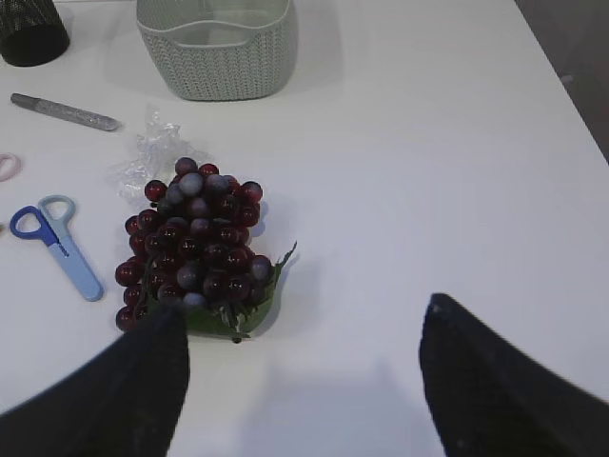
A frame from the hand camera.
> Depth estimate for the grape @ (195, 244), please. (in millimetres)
Around 337 mm
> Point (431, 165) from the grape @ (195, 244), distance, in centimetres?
Around 24.3 cm
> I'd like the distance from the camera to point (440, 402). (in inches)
Around 4.2 in
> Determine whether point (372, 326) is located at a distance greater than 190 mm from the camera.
Yep
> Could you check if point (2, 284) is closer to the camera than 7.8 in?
Nope
